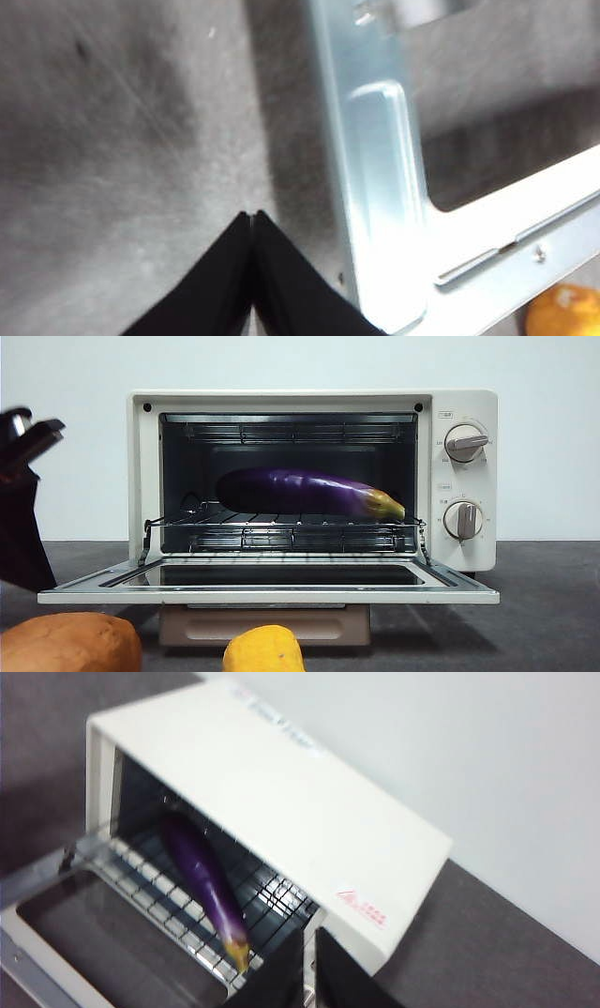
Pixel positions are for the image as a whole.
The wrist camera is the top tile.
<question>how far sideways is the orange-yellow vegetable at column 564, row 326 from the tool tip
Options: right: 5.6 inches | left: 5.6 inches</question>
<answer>right: 5.6 inches</answer>
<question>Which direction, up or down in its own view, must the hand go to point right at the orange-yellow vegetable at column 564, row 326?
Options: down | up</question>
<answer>down</answer>
